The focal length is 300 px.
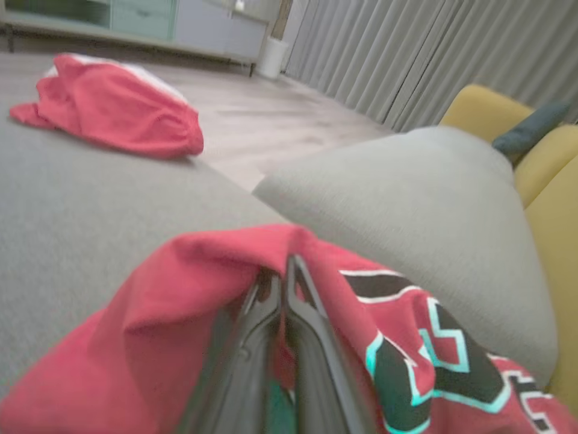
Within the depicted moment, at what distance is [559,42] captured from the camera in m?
2.62

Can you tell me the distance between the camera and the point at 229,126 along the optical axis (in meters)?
1.69

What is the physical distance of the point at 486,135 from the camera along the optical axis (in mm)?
2242

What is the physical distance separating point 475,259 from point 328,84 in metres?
3.70

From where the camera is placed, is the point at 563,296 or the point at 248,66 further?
the point at 248,66

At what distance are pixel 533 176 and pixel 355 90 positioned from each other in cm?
265.2

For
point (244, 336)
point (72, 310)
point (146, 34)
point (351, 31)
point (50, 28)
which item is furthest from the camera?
point (351, 31)

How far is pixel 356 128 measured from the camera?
283.0cm

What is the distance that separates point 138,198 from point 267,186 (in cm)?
29.0

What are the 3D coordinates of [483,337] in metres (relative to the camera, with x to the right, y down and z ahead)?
(0.272, 0.168, 0.404)

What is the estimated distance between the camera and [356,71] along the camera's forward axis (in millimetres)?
3563

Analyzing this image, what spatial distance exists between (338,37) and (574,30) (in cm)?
216.4

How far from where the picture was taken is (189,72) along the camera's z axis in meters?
2.36

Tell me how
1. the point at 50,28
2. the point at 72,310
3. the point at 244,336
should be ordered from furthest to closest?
the point at 50,28
the point at 72,310
the point at 244,336

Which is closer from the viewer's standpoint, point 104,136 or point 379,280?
point 379,280

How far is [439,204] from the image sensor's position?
0.61 m

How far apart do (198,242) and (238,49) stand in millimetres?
3045

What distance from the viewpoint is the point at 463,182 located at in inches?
33.71

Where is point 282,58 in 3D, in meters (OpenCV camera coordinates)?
(-0.070, -1.679, 3.284)

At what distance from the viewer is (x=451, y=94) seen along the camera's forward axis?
10.375ft

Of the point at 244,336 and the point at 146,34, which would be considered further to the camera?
the point at 146,34

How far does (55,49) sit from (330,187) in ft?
6.96

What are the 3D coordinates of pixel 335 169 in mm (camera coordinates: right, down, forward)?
(91, -94, 602)
